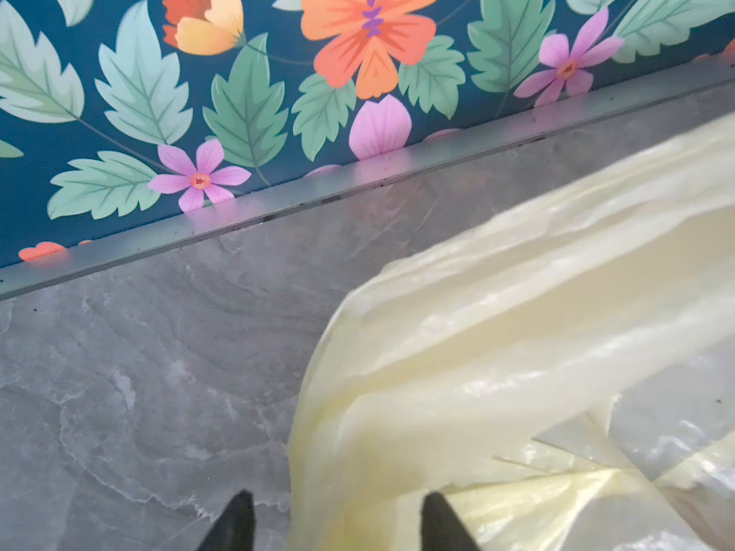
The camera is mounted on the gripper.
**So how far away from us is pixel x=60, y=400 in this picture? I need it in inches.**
8.0 in

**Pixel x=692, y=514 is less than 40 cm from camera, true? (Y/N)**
Y

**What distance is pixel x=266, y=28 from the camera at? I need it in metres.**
0.192 m

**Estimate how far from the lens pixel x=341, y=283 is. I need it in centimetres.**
22.2 cm

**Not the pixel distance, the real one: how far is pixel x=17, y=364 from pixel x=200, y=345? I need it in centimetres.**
11.7 cm

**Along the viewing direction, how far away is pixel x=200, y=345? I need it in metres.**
0.212 m

